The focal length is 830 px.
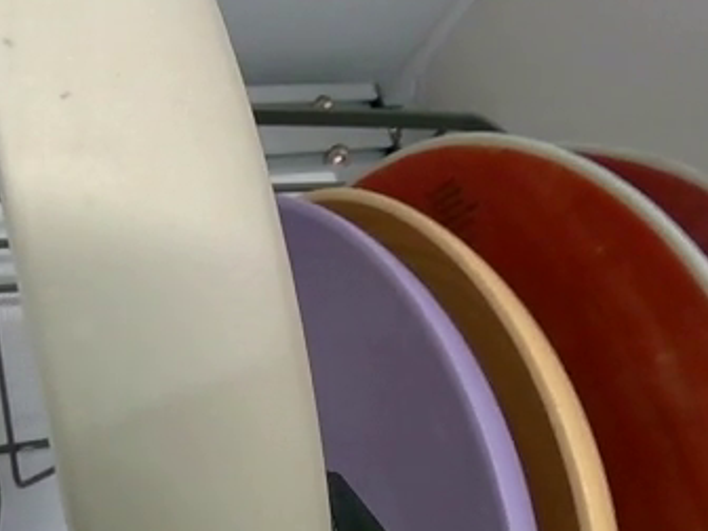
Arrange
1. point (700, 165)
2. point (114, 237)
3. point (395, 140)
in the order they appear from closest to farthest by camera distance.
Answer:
point (114, 237) < point (700, 165) < point (395, 140)

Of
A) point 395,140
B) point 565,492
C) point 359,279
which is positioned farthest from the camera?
point 395,140

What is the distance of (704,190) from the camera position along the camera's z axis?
21.3 cm

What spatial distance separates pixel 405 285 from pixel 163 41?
11.2 centimetres

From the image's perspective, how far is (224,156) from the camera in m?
0.071

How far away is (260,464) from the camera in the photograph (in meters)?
0.068

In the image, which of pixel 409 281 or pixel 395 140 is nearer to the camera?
pixel 409 281

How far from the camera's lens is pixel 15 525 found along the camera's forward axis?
28.2 cm

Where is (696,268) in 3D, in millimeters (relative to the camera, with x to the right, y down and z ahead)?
(72, 1, 184)

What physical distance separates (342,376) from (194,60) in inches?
4.75

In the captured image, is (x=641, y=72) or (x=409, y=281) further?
(x=641, y=72)

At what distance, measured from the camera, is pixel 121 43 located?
0.069 metres

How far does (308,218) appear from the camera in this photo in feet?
0.646

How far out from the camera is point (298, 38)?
0.436m

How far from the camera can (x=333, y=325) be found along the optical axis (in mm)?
188

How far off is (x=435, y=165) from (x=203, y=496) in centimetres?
18.7

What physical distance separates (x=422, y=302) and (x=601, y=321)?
0.056m

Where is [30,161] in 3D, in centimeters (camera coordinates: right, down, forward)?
(-2.5, -0.8, 6.3)

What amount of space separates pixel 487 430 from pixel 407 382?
0.78 inches

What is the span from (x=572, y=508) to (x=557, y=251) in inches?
2.88

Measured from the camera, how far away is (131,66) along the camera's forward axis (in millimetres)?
68

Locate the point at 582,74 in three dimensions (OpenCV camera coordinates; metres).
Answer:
(0.103, -0.086, 0.401)

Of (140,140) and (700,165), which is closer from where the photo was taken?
(140,140)
